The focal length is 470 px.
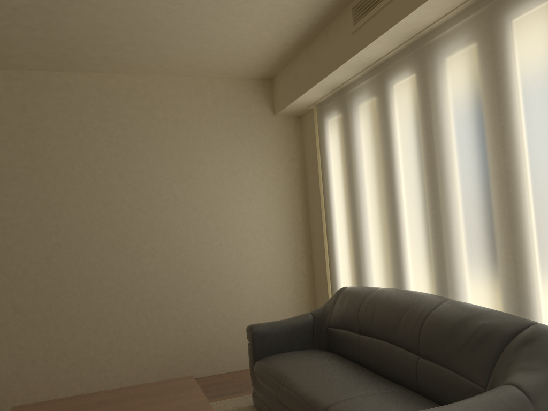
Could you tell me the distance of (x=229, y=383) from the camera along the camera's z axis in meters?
4.39

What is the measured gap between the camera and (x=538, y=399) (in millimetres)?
1893

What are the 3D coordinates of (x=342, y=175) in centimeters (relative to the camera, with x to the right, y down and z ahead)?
(62, -27, 431)

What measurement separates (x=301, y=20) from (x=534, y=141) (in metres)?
2.05

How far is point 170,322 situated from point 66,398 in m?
1.78

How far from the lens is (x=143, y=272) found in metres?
4.54

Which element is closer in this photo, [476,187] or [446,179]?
[476,187]

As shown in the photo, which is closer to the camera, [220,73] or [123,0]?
[123,0]

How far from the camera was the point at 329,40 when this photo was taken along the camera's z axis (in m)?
3.80

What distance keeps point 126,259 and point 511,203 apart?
11.0 ft

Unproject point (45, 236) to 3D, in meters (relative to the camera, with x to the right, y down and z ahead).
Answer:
(-2.06, 0.28, 4.28)

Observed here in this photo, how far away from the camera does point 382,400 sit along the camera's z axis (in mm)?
2446

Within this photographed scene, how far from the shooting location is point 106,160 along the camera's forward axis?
14.8 feet

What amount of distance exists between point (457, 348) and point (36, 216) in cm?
365

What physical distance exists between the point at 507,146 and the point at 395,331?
125 cm

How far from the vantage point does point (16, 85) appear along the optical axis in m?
4.29

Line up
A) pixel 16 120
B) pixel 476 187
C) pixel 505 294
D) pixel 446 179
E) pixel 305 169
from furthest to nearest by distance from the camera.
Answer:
pixel 305 169
pixel 16 120
pixel 446 179
pixel 476 187
pixel 505 294

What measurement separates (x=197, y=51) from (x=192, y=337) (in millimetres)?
2694

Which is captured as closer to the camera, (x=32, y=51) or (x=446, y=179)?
(x=446, y=179)

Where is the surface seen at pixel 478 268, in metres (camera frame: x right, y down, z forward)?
(1.20, 0.37, 2.78)

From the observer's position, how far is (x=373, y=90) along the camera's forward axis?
374 cm

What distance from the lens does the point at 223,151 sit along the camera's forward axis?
488 cm

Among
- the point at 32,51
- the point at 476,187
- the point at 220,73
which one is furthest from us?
the point at 220,73
